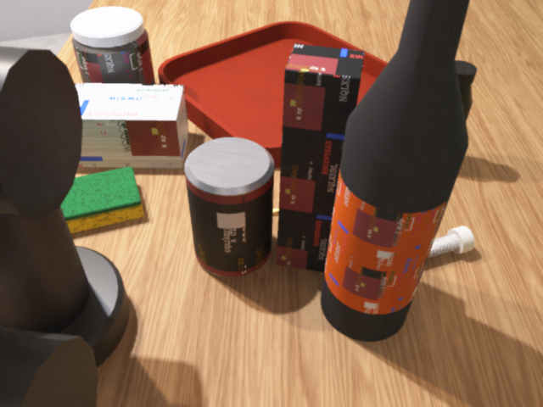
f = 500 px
- Depth order question: does the box at [313, 148] come after the jar at [112, 47] going away from the camera?
- no
- Estimate the camera's range to the sponge at [102, 200]. Report lengths in mm. Use a full sentence.
- In camera coordinates, the sponge at [102, 200] has a depth of 500mm.
- Less than 820mm from the camera: is that where the can at [231, 205] is?
- yes
- What depth does the camera see the spot at [165, 165] at in mm? Use a full sentence.
- The distance from the camera to the spot at [165, 165] is 572mm.
- Camera distance of the spot at [349, 233] in mm? Use a full sentence.
- From where the picture was taken, the spot at [349, 233] is about 350mm away.
- Kindly provide the distance between the can at [231, 205] and the box at [313, 148]. Report lengths in mm. Use a full sentence.
- The segment joining the can at [231, 205] and the box at [313, 148] has a length of 79mm.
- What's the depth of the spot at [366, 224] in this frame in mm? Tell me briefly.
- The camera is separated from the spot at [366, 224] by 332mm.
- ok so the spot at [120, 310] and the spot at [426, 148], which one is further away from the camera in this shot
Use a full sentence.
- Between the spot at [120, 310] and the spot at [426, 148], the greater distance from the camera belongs to the spot at [120, 310].
